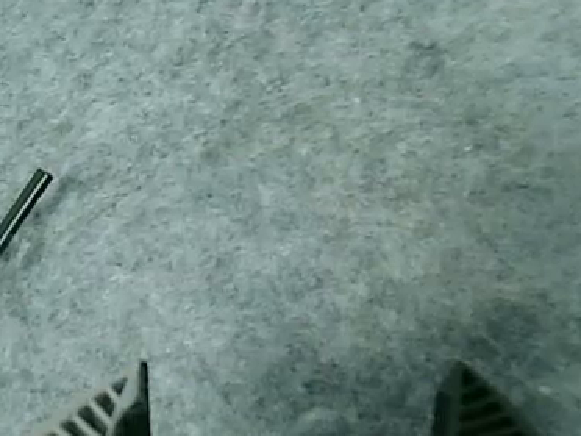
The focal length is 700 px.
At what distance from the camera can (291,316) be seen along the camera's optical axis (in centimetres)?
17.7

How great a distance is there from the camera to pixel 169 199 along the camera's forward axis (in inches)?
7.81

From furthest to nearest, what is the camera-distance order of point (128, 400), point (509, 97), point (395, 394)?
point (509, 97)
point (395, 394)
point (128, 400)

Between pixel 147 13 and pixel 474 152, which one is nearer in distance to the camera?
pixel 474 152

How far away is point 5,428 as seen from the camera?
0.577ft

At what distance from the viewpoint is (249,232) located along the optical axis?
189 mm

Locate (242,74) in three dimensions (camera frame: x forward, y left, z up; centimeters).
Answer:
(21.4, 1.4, 4.3)

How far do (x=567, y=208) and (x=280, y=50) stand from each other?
0.09 meters

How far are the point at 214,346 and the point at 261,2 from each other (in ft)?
0.36

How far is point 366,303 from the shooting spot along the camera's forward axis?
175mm

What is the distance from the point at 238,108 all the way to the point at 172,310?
0.06 metres

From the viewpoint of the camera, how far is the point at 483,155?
18.8cm

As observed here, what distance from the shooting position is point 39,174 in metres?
0.20

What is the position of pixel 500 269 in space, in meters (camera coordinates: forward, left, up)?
(0.174, -0.050, -0.013)

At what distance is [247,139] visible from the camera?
0.665ft

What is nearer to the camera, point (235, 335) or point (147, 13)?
point (235, 335)

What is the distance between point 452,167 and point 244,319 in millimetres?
66

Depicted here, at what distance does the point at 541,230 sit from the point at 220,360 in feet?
0.28

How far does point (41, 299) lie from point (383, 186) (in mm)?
99

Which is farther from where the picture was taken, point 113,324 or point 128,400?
point 113,324

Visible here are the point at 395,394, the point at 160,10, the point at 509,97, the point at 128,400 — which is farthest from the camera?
the point at 160,10

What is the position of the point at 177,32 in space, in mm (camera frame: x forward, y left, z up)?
(225, 36, 59)

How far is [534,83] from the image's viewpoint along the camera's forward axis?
0.20m
